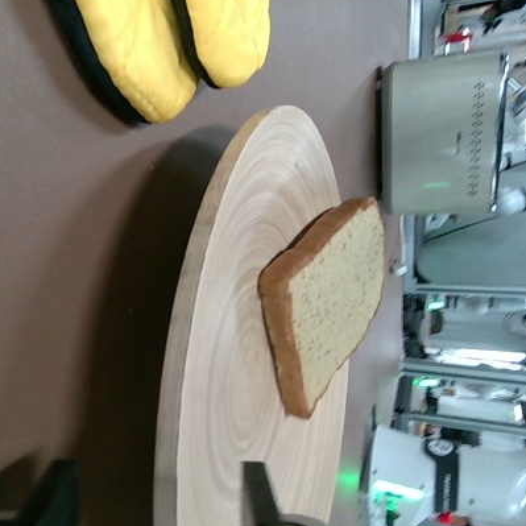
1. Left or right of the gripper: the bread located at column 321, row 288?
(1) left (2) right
(2) right
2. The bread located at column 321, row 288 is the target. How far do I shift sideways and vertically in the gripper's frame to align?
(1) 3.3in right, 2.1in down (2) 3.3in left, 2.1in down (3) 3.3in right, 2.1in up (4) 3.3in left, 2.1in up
(3) 3.3in right, 2.1in up
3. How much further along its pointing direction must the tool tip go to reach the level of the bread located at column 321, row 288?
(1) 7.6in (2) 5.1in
(2) 5.1in
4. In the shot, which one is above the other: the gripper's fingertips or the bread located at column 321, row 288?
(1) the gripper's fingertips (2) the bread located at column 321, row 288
(2) the bread located at column 321, row 288
